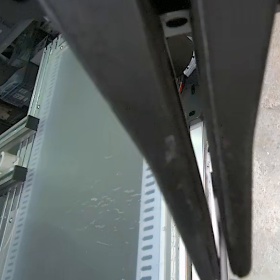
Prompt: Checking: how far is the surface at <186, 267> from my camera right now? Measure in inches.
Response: I'd say 14.3 inches.

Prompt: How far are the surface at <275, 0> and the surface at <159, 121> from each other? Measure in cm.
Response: I'd say 3.1 centimetres.

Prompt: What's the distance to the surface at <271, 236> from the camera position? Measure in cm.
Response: 29.4 centimetres from the camera.

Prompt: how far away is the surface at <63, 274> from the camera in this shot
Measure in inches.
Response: 21.3 inches or so.

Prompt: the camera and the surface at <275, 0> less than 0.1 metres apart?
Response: yes

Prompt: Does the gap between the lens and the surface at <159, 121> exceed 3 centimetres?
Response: yes

